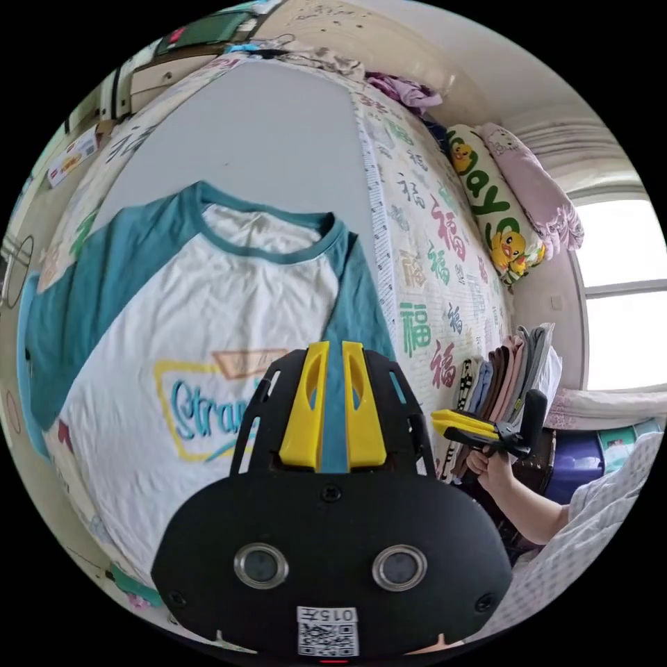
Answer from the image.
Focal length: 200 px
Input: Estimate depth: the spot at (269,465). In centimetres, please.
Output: 5.7 centimetres
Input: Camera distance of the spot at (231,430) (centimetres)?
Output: 16.7 centimetres
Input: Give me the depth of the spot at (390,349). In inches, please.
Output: 10.9 inches
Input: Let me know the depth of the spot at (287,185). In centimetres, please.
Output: 21.9 centimetres
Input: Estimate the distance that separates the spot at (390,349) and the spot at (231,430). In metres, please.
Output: 0.227 metres
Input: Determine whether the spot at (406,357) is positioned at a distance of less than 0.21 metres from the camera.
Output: no
